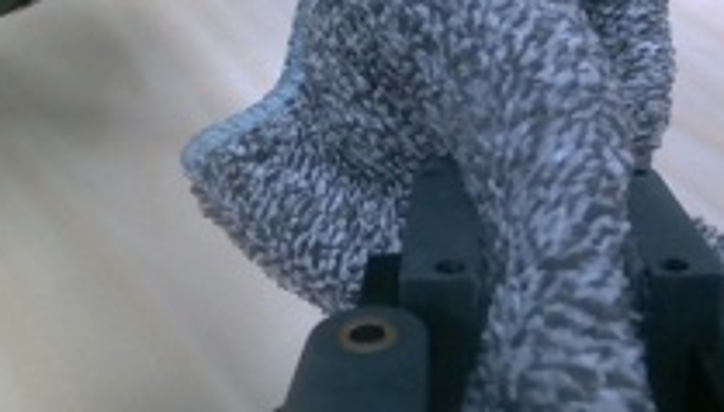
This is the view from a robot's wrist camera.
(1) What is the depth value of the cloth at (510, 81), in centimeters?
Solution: about 8.7 cm
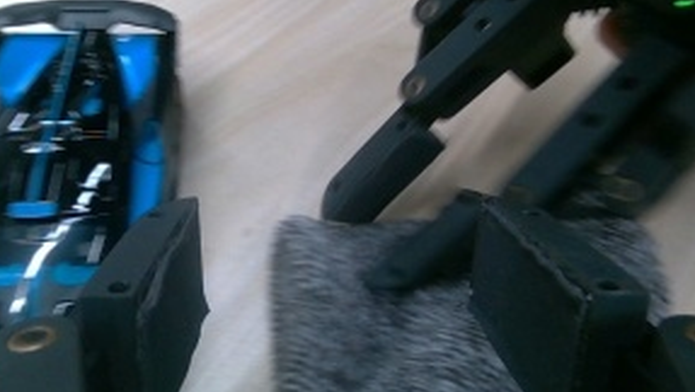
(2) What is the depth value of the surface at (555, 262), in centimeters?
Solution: about 7.3 cm
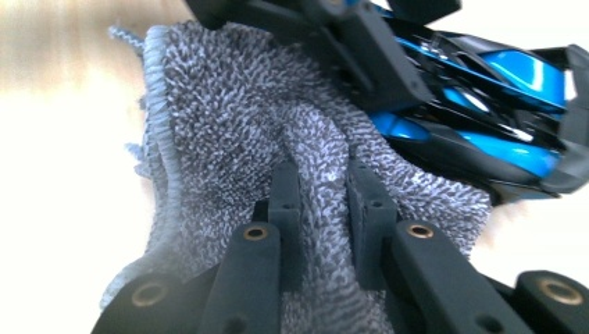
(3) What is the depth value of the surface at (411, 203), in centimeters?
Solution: about 8.5 cm
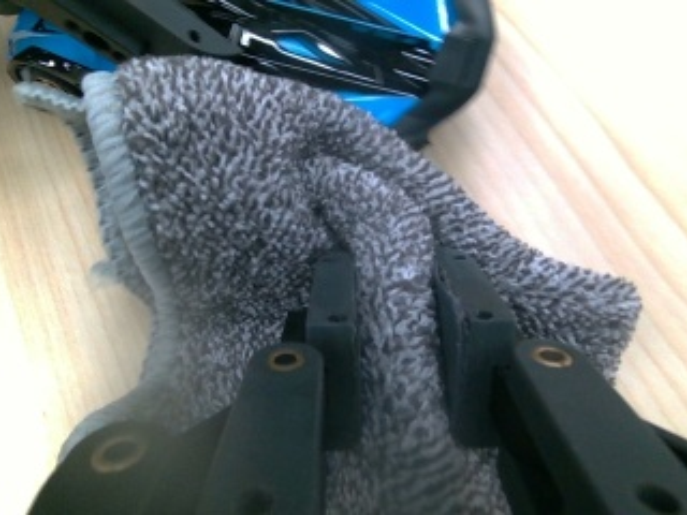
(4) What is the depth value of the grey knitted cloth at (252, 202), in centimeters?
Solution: about 8.4 cm
